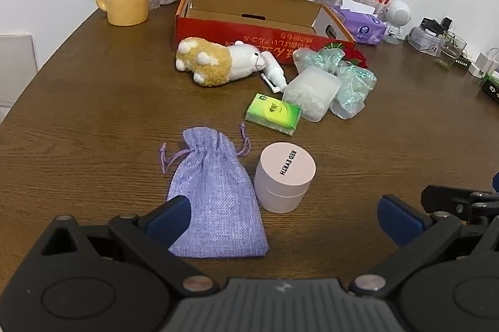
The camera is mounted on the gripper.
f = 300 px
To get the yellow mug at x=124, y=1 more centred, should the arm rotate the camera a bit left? yes
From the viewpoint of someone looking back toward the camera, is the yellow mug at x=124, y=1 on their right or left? right
